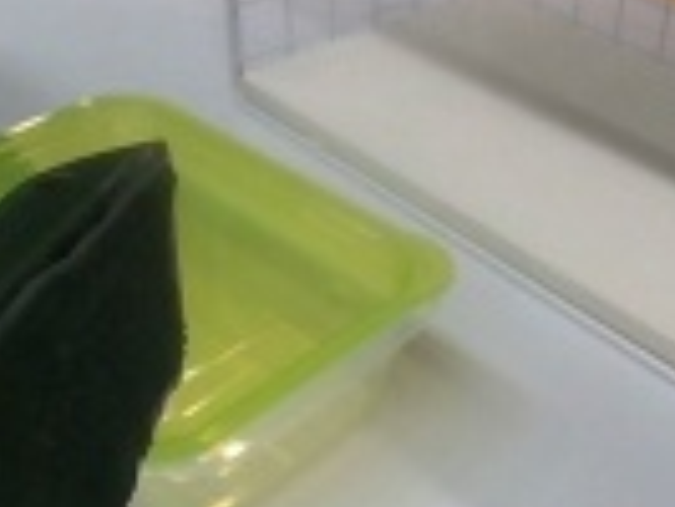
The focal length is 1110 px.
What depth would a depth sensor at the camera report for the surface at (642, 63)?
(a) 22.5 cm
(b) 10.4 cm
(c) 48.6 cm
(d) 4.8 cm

c

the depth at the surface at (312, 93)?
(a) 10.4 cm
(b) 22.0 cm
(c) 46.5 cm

c

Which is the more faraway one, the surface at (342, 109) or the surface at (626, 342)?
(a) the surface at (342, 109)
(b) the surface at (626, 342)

a

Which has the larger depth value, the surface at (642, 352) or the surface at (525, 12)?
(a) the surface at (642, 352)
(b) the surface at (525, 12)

b

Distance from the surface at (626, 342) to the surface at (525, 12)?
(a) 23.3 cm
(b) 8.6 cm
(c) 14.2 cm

a

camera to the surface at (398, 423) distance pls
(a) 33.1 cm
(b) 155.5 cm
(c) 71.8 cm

a

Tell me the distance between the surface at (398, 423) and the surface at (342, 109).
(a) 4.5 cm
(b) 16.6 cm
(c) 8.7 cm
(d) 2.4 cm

b

